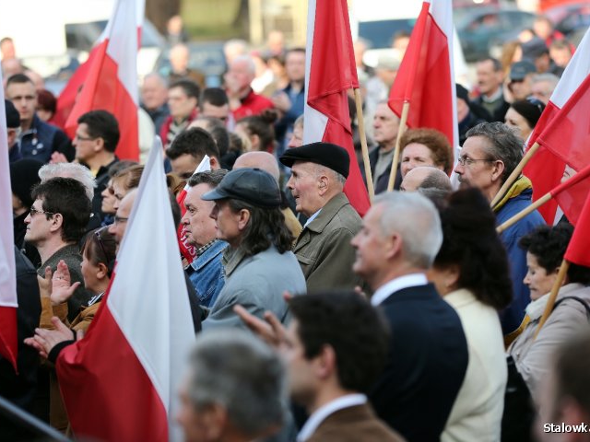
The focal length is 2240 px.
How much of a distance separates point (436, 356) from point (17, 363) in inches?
155

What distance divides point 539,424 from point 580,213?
5514mm

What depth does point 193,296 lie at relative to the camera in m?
10.5

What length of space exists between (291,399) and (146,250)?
3.16 meters

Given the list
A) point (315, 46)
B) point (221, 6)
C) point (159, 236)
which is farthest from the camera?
point (221, 6)

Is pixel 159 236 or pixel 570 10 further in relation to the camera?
pixel 570 10

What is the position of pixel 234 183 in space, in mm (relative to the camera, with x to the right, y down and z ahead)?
(-284, -176, 10532)

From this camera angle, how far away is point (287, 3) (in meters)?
56.0

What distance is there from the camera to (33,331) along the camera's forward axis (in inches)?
444

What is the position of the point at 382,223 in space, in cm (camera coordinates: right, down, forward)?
(31, 1, 800)

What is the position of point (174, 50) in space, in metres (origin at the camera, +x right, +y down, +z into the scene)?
(-1.77, -2.52, 33.04)

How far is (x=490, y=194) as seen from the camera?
13.3 meters

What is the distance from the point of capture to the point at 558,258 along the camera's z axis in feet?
34.9

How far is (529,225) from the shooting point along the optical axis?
1228 cm

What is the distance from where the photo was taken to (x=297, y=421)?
8.58 m

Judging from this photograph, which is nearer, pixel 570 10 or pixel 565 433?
pixel 565 433

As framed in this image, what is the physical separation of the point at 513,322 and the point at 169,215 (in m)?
2.37

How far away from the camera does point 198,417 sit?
237 inches

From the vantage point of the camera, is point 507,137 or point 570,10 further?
point 570,10

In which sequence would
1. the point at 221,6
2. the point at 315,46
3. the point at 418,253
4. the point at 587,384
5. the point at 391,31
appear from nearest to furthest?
the point at 587,384, the point at 418,253, the point at 315,46, the point at 391,31, the point at 221,6

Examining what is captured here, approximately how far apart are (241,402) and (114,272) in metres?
4.12

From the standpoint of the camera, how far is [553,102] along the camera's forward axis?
14.1 meters

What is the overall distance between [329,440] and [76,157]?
12.9 m
